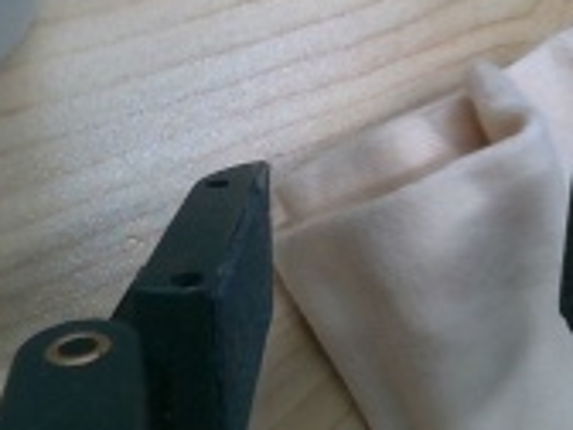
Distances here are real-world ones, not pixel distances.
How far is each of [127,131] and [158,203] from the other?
0.049 ft

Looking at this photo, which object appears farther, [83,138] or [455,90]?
[455,90]

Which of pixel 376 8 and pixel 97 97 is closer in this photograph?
pixel 97 97

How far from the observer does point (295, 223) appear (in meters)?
0.131

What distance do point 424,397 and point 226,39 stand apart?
0.271ft

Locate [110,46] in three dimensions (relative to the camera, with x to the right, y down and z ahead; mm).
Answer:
(-33, -32, 143)

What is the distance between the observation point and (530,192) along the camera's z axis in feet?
0.411

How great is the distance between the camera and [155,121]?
0.460ft

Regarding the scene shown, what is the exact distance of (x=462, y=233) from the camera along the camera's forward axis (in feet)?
0.373

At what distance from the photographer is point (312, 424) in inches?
5.01

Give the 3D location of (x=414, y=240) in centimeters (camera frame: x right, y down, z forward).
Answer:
(2.0, 0.4, 11.2)

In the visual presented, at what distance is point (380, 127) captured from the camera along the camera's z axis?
14.8cm

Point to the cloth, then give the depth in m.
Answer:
[458, 284], 0.111 m

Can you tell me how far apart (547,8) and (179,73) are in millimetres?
101

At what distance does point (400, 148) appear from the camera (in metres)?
0.144

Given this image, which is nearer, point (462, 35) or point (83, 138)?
point (83, 138)

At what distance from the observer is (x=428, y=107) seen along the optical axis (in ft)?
0.512

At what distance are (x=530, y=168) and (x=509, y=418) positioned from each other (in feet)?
0.142
